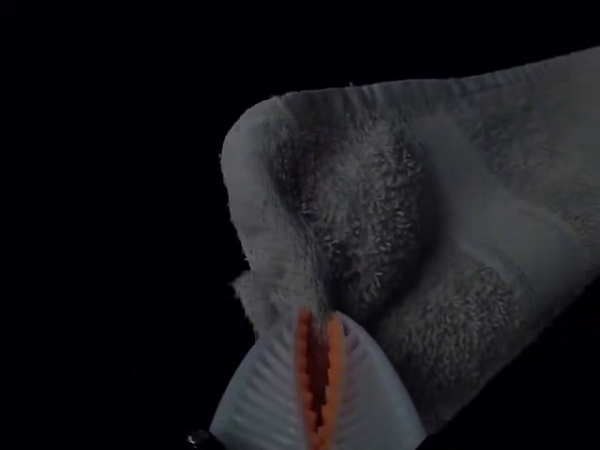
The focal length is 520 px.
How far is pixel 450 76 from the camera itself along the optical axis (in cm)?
22.2
